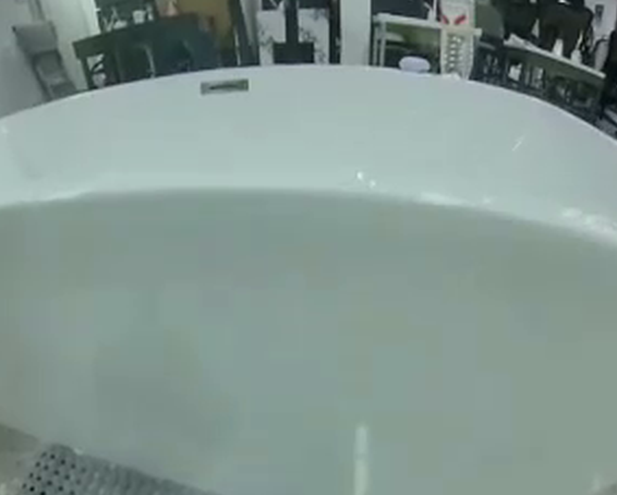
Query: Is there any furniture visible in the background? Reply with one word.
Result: Yes
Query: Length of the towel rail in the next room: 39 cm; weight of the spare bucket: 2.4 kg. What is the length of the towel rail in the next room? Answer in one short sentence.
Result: The towel rail is 39 cm long.
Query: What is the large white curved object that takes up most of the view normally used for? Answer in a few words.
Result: Bathing or soaking in water.
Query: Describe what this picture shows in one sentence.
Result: A large white bathtub fills most of the view, with a grey perforated surface at the bottom left and a cluttered room with tables and chairs behind the rim.
Query: Distance of the spot at pixel column 445, row 151 relative to the point seen at column 73, row 487?
Result: 105.1 cm
